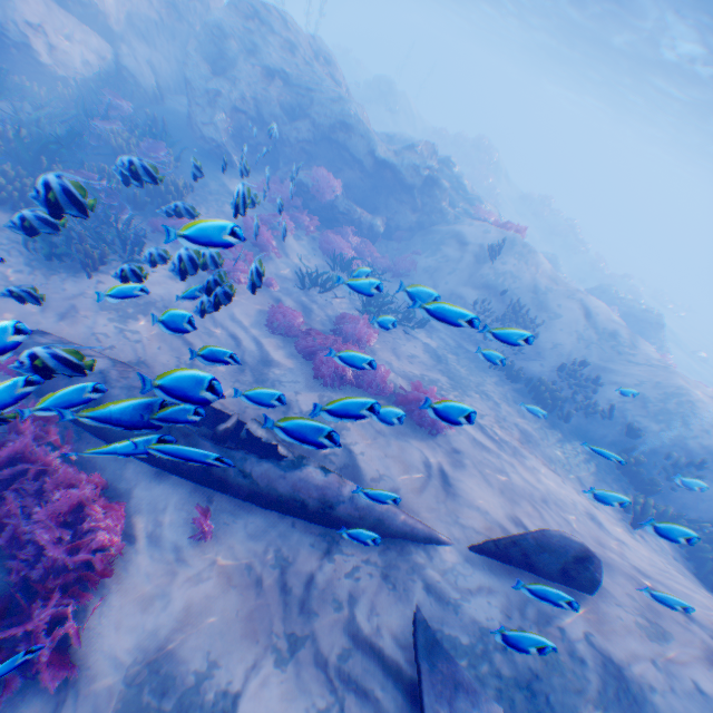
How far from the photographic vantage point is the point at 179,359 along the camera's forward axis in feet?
25.9

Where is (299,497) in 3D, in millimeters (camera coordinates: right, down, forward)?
(-923, 2267, 5734)

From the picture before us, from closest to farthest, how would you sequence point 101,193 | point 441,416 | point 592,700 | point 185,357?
point 441,416
point 592,700
point 185,357
point 101,193

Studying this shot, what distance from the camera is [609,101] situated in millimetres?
40094

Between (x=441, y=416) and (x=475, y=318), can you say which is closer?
(x=441, y=416)

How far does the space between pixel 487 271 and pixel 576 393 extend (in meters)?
5.73

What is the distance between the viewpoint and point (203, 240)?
340 centimetres

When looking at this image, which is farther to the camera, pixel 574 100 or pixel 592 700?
pixel 574 100

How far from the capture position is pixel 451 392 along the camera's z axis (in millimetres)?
10148

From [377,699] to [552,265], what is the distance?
1006 inches

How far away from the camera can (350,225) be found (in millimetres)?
14625

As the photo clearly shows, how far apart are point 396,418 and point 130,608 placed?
4.42 metres

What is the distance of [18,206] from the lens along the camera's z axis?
339 inches

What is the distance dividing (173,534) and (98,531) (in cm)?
93

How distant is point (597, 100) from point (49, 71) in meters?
55.3

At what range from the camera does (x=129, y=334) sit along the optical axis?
772 cm

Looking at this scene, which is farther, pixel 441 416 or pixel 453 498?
pixel 453 498

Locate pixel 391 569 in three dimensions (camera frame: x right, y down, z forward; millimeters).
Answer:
(518, 3151, 5266)

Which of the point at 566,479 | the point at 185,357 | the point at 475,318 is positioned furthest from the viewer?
the point at 566,479

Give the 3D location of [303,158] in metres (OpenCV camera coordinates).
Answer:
(-2.20, -8.21, 14.80)

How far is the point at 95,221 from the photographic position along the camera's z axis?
960 centimetres

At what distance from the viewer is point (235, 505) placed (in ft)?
19.0

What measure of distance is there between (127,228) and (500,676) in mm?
11985
